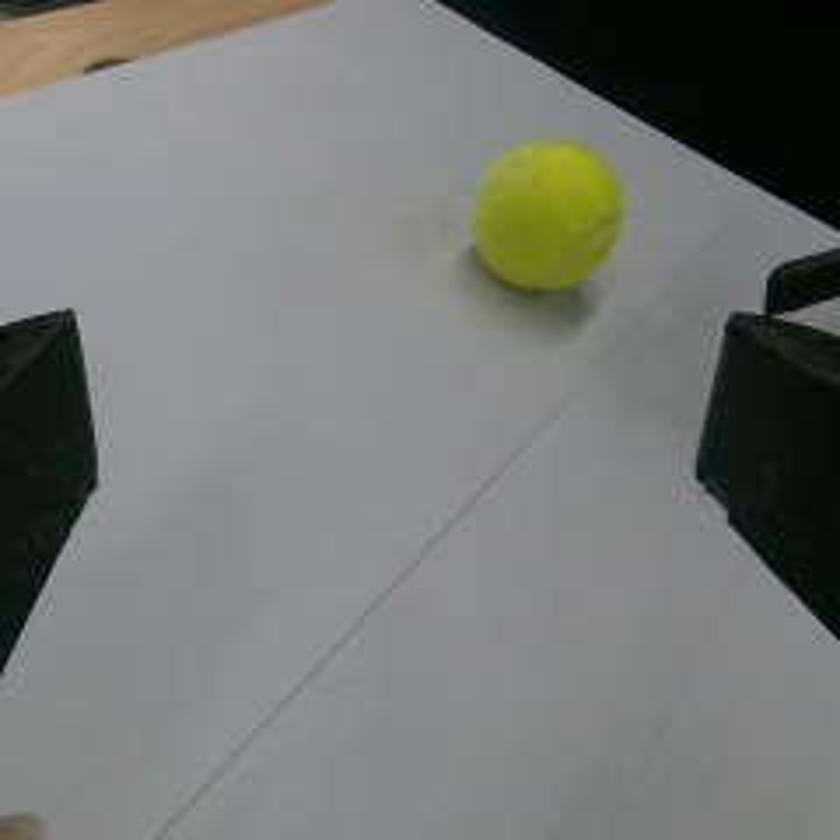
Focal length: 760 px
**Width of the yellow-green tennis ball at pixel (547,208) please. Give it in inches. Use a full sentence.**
The span of the yellow-green tennis ball at pixel (547,208) from edge to edge is 2.5 inches.

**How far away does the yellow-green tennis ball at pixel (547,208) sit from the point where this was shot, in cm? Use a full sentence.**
Looking through the camera, the yellow-green tennis ball at pixel (547,208) is about 32.1 centimeters away.

